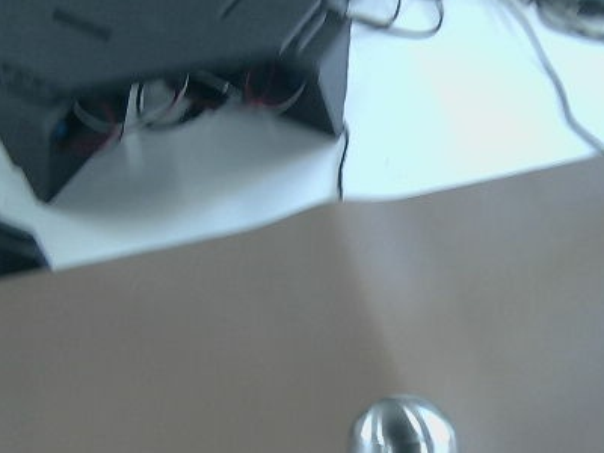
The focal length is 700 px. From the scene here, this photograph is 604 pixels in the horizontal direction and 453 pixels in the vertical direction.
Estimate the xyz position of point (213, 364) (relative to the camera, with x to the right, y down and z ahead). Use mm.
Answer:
(-50, 79, 402)

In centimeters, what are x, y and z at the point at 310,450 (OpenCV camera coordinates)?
(0.4, 12.1, 37.3)

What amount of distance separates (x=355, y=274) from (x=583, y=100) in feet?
1.156

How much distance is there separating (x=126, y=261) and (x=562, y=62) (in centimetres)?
47.1

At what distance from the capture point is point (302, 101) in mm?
608

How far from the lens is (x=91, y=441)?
1.243 feet

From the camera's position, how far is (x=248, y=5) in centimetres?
54.2

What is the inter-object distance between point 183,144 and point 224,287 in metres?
0.225

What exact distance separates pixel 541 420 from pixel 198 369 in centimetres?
19.6

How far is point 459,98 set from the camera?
65.7cm

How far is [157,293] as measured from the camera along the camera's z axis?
0.427 metres

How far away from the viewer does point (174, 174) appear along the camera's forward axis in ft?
1.967

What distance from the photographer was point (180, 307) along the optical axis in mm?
422

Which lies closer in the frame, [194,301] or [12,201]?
[194,301]

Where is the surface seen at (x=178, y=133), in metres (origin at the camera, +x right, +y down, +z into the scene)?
(-0.106, -0.080, 0.627)

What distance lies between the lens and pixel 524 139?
2.059ft

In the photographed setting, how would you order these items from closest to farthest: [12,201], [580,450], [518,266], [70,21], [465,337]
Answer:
[580,450] < [465,337] < [518,266] < [70,21] < [12,201]

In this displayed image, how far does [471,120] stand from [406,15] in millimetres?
146

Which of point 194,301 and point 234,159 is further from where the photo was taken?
point 234,159

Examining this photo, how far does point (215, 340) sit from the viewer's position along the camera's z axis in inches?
16.15

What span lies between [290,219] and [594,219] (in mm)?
200

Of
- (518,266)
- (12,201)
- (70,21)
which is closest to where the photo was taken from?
(518,266)

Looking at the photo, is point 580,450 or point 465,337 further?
point 465,337
